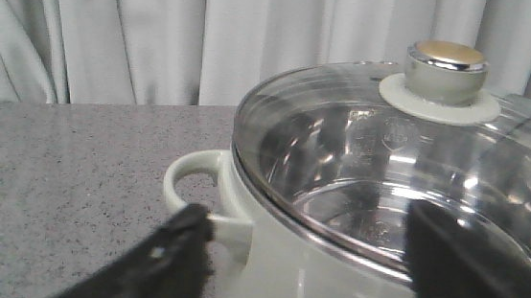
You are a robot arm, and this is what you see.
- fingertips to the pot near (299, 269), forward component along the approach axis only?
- 8.0 centimetres ahead.
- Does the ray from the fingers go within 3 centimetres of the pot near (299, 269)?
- No
